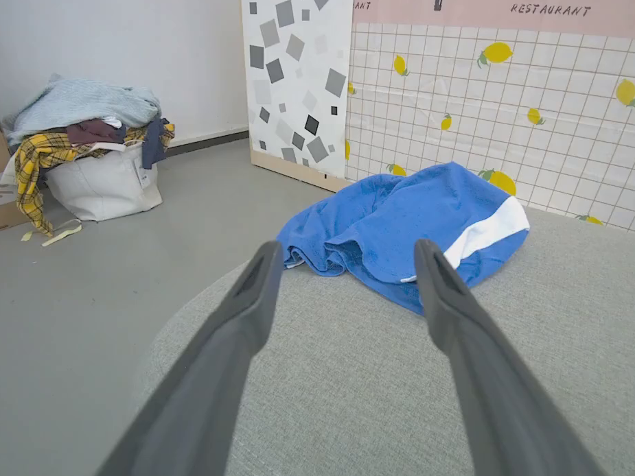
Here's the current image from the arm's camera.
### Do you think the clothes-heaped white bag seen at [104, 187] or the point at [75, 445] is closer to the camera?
The point at [75, 445]

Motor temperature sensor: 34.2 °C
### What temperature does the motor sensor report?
34.2 °C

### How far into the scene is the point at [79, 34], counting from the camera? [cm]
128.7 centimetres

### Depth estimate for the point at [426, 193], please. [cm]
39.1 centimetres

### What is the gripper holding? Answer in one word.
Nothing

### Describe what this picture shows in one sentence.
Two gripper fingers reach over a grey surface where a blue cloth with a white band lies crumpled, with a white bag piled with clothes on the floor to the left and panels with lemon and square patterns behind.

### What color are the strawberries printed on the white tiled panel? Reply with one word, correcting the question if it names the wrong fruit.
Lemons

